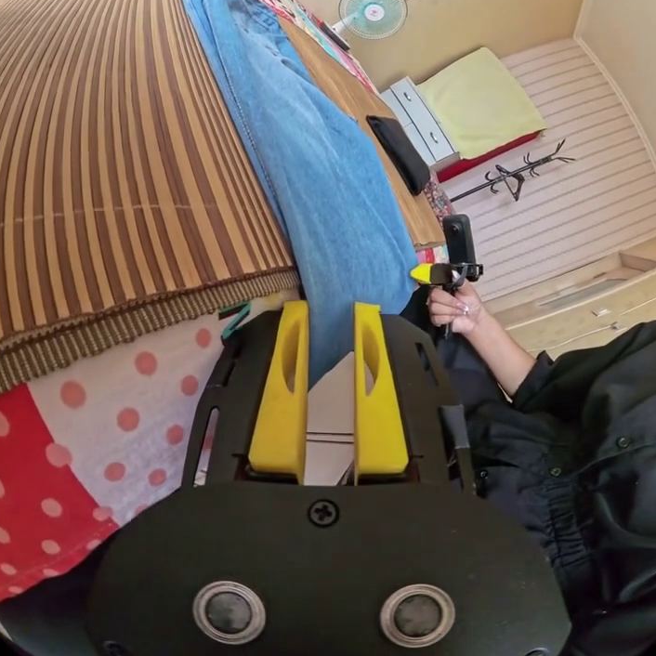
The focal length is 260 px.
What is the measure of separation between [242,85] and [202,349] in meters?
0.220

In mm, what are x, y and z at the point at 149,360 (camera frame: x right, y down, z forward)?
(-71, 14, 90)

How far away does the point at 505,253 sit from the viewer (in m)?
2.180

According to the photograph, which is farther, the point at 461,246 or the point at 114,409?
the point at 461,246

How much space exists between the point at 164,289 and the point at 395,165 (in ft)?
2.475

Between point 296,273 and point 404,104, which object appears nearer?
point 296,273

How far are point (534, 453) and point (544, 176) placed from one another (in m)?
2.673

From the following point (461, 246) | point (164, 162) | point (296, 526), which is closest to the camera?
point (296, 526)

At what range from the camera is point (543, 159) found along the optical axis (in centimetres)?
151.6

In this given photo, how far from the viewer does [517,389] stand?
466 mm

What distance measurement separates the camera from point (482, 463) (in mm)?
369

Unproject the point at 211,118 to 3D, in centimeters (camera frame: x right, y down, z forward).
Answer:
(-8.6, -14.9, 14.0)

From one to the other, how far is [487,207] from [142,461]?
9.293 ft

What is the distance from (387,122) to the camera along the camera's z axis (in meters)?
0.647

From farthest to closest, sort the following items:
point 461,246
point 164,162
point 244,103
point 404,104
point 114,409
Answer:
point 404,104 > point 461,246 > point 244,103 > point 164,162 > point 114,409

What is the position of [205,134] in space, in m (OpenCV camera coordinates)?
(-0.083, -0.127, 0.133)

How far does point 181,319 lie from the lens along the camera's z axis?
0.101 meters

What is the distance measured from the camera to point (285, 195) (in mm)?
162

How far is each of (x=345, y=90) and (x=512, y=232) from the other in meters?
2.322

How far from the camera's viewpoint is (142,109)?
9.6 centimetres

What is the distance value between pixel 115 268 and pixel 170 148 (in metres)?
0.083

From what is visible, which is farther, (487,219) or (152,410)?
(487,219)

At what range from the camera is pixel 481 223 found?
85.47 inches
